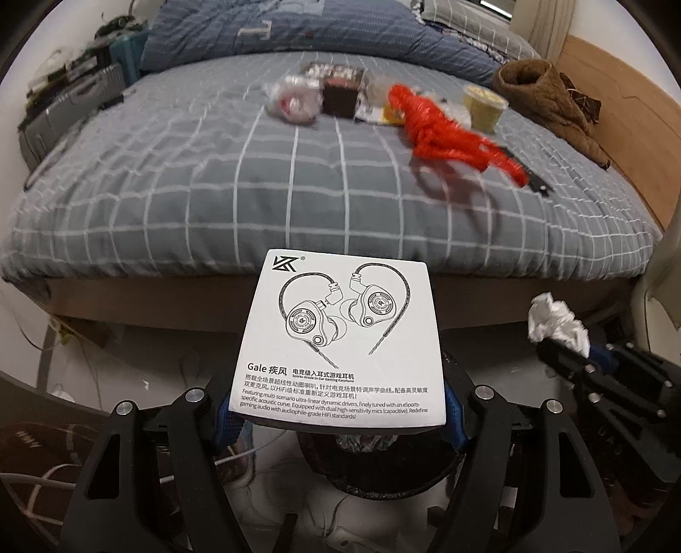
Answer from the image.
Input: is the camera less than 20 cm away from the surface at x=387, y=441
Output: Nope
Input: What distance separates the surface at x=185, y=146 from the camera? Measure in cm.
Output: 23.8
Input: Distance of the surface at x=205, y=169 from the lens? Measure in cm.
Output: 21.0
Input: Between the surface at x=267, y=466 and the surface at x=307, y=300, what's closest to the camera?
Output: surface at x=307, y=300
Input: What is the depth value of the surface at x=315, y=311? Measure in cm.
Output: 9.2
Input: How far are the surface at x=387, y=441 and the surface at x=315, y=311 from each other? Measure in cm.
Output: 59.3
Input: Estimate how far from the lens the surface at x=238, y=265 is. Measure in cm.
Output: 22.6
